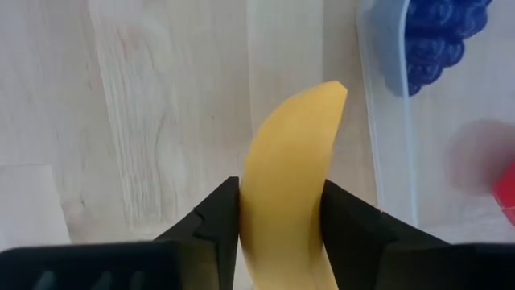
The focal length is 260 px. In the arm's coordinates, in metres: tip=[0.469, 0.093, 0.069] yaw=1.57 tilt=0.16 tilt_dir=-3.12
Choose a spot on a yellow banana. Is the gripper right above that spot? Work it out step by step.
Yellow banana: pixel (291, 177)
Going straight down, the gripper lands at: (283, 193)
Offset right in the image ~ 0.001 m
Offset up in the image ~ 0.013 m
Image right, in the arm's axes = (cos(yaw), sin(yaw)) = (cos(1.57), sin(1.57)) = (0.001, 1.000)
Image up, in the arm's axes = (-sin(yaw), cos(yaw)) = (-1.000, 0.001)
Move = offset right * image right + offset up * image up = 0.001 * (0.001, 1.000) + 0.013 * (-1.000, 0.001) = (-0.013, 0.001) m
New position = tip + move = (0.469, 0.093) + (-0.013, 0.001) = (0.456, 0.094) m
Distance to move = sqrt((-0.013)**2 + 0.001**2) = 0.013 m
Lined up (within 0.02 m)? 0.013 < 0.02, so yes
